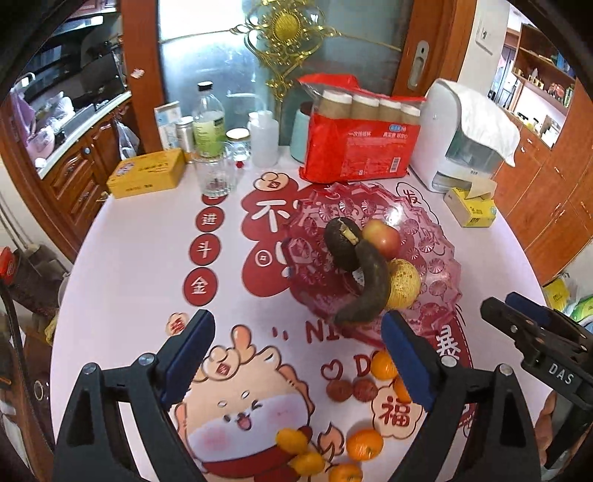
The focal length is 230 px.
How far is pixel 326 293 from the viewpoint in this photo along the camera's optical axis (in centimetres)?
29.3

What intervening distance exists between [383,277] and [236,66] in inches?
21.81

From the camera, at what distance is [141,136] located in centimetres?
45.8

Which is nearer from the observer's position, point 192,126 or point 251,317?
point 251,317

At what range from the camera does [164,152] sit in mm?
442

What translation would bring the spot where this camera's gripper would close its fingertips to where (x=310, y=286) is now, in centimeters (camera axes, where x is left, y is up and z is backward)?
(-1.8, -0.6, -13.7)

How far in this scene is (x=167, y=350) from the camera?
2.97 inches

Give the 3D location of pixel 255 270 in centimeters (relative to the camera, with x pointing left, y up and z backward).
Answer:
(6.0, -2.9, -33.8)

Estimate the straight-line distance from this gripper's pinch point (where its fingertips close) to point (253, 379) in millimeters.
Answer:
177

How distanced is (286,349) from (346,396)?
0.322ft

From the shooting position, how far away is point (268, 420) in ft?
0.712

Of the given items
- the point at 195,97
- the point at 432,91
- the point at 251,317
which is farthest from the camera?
the point at 195,97

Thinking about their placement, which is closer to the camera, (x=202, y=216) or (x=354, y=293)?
(x=354, y=293)

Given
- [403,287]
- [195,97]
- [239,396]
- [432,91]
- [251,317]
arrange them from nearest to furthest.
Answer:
[239,396], [403,287], [251,317], [432,91], [195,97]

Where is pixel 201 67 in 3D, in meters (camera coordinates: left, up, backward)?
(0.227, 0.444, -0.381)

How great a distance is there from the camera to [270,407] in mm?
227

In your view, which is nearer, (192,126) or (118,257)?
(118,257)

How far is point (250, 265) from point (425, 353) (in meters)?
0.296

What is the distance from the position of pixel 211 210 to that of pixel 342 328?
31.7 cm

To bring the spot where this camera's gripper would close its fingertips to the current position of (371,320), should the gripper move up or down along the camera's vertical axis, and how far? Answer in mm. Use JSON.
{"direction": "down", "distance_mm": 39}

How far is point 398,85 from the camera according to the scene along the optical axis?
1.454 feet

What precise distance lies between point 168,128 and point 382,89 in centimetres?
56.5

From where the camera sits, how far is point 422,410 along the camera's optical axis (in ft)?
0.736

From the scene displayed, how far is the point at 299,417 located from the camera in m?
0.222

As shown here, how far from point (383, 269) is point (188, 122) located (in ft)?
1.609

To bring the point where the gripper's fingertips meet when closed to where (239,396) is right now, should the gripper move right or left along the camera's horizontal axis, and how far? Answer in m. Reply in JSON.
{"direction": "left", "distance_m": 0.067}

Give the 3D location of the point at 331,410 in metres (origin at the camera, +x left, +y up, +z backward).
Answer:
(-0.045, -0.196, -0.229)
